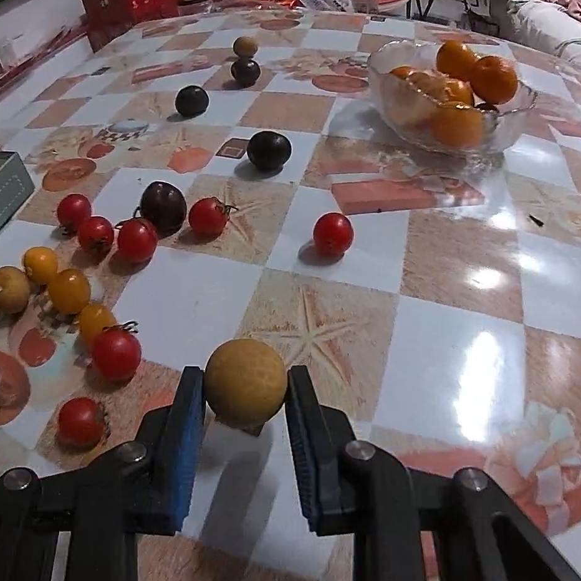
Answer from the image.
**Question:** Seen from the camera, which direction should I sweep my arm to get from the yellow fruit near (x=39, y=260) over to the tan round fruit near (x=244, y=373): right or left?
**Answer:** right

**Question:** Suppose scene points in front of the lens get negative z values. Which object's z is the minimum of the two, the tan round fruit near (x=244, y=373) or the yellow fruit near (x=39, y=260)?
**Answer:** the yellow fruit

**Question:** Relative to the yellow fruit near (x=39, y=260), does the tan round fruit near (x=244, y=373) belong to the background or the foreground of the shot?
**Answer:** the foreground

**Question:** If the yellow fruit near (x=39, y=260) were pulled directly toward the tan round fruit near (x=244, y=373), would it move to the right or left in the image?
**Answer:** right

